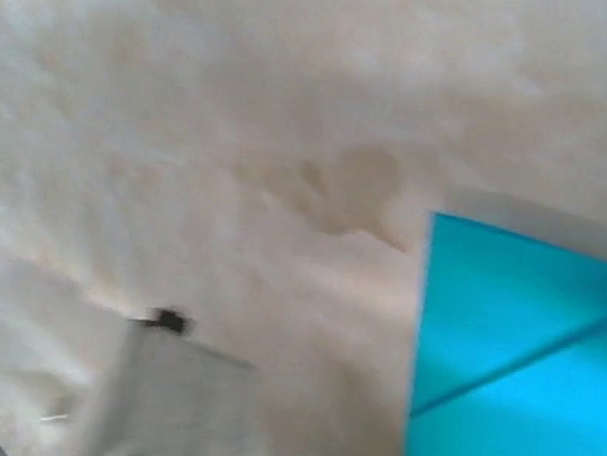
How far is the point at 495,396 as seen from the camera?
0.441 ft

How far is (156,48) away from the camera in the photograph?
0.24m

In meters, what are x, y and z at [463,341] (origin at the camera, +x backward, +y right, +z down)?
(-0.141, 0.040, 0.028)

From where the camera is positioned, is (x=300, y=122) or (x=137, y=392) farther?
(x=300, y=122)

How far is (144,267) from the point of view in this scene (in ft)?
0.89

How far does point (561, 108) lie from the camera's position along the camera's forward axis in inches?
4.73

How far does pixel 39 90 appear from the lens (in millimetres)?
337

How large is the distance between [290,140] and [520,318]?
92 millimetres

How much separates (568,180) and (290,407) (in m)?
0.12

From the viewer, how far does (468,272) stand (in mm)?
139

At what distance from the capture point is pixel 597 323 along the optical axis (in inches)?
4.51

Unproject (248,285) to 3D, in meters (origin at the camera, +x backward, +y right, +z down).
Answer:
(-0.212, -0.019, 0.021)

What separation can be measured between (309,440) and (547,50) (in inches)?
5.55

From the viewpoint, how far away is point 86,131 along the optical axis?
298 mm

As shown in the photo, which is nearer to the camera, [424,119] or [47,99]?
[424,119]

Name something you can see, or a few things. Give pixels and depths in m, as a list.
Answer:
- sheet (564, 386): 0.121 m

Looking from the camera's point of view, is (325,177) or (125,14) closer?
(325,177)

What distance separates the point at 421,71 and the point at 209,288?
0.408 feet
